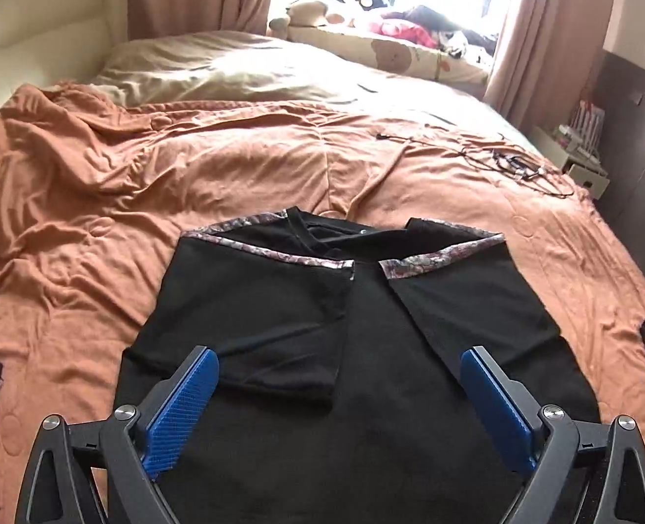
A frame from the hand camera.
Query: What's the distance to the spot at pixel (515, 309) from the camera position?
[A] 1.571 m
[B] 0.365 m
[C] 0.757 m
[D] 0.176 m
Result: B
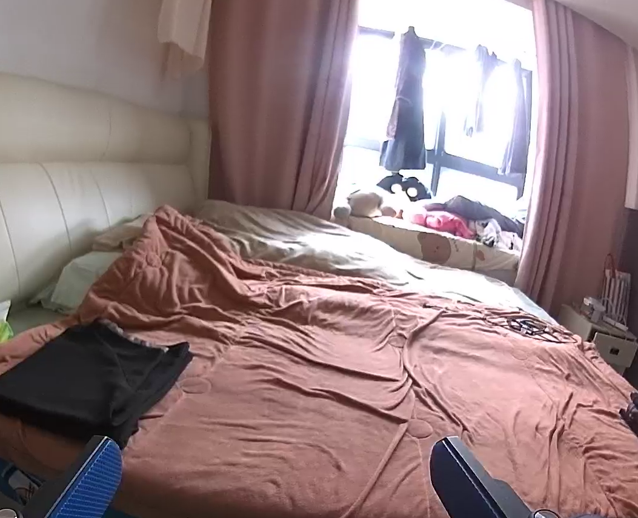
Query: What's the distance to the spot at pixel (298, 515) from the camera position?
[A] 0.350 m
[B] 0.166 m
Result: A
